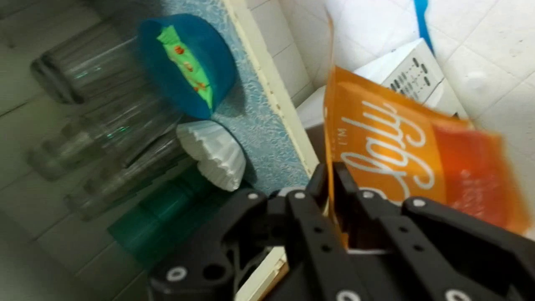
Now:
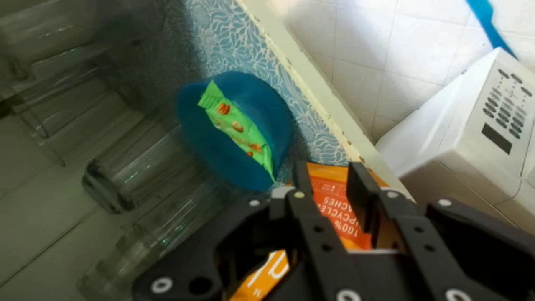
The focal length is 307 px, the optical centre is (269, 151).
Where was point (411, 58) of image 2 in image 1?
[359, 24]
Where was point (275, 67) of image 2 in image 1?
[224, 16]
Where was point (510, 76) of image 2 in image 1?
[420, 65]
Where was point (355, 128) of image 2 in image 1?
[278, 81]
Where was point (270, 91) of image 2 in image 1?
[216, 35]
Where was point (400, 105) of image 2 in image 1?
[341, 63]
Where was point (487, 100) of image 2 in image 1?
[393, 81]
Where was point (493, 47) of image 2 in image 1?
[419, 36]
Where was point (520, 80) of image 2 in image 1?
[426, 70]
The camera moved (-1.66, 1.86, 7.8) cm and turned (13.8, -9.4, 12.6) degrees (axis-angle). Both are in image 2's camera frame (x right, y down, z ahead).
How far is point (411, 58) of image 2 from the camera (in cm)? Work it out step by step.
Match in image 1: (359, 24)
Lens distortion: small
With the camera's turn undone = (359, 24) rotated by (-13.8, 9.4, -12.6) degrees = (385, 78)
Parallax in x = 385 − 411 = -26 px
Pixels from centre = 385 − 269 = 116 px
Depth = (focal length × move right − pixels from centre × move ahead) / parallax = (307 × (-1.66) − 116 × 7.8) / (-26) = (-509.62 − 904.8) / (-26) = -1414.42 / (-26) = 54.4 cm
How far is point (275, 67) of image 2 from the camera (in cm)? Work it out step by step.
Match in image 1: (224, 16)
Lens distortion: small
With the camera's turn undone = (224, 16) rotated by (-13.8, 9.4, -12.6) degrees = (258, 105)
Parallax in y = 105 − 67 = 38 px
Pixels from centre = 105 − 151 = -46 px
Depth = (focal length × move down − pixels from centre × move ahead) / parallax = (307 × 1.86 − (-46) × 7.8) / 38 = (571.02 − (-358.8)) / 38 = 929.82 / 38 = 24.5 cm
